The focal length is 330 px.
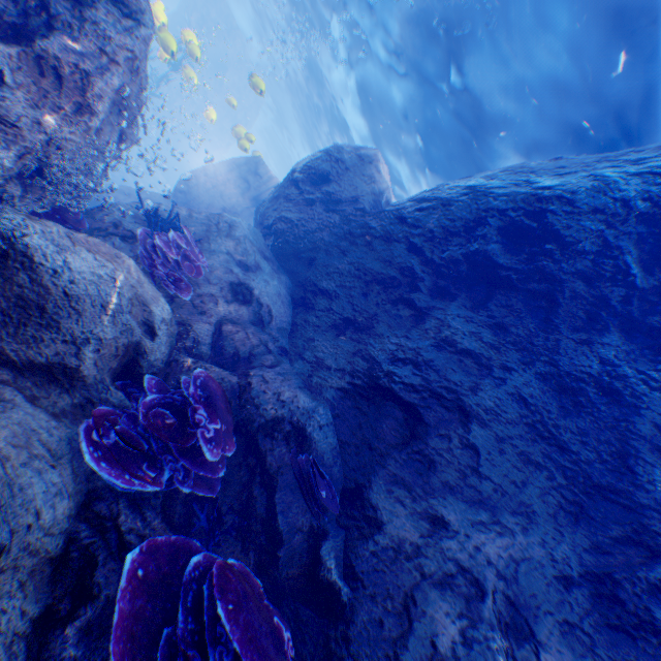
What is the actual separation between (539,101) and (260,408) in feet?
33.5

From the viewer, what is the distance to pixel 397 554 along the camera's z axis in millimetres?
3615

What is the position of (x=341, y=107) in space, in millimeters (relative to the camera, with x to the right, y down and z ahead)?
(634, -13006, 19312)

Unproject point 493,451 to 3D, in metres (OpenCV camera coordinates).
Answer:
(2.15, 1.61, 4.37)

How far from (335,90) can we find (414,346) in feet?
63.5

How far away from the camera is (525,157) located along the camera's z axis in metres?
9.88

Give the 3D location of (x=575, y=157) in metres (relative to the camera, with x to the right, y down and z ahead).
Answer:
(4.69, -3.31, 6.32)

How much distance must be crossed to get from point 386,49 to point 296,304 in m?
12.0

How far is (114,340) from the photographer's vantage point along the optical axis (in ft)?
11.0

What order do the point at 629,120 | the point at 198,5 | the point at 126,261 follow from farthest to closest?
1. the point at 198,5
2. the point at 629,120
3. the point at 126,261

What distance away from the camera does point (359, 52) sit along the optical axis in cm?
1445

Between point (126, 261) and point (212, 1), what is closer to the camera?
point (126, 261)

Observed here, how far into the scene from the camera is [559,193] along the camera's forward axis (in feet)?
16.8

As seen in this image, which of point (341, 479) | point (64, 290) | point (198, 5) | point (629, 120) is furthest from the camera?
point (198, 5)

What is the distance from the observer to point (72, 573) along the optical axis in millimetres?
2486

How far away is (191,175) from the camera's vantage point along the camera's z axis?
1137 cm

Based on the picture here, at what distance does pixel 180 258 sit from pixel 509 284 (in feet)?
16.9

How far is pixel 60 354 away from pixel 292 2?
22.6 meters

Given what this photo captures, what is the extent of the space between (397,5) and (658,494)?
14689 mm

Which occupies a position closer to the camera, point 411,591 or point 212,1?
point 411,591

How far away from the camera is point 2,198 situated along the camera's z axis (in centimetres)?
364

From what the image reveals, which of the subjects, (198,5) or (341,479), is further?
(198,5)

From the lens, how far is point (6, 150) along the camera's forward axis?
3447mm
